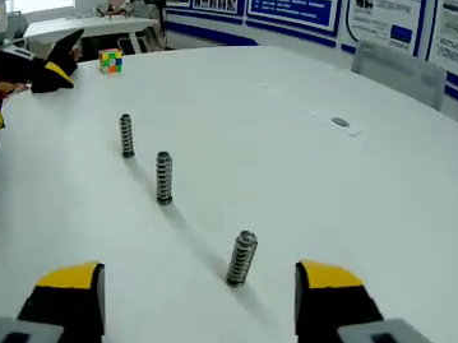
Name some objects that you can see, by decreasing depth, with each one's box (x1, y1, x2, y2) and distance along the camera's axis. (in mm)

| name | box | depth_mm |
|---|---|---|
| gray mesh chair | [351, 41, 447, 110] | 790 |
| colorful puzzle cube | [98, 48, 122, 74] | 676 |
| metal spring | [120, 113, 135, 158] | 324 |
| metal spring | [156, 152, 172, 204] | 251 |
| metal spring | [226, 231, 258, 287] | 168 |

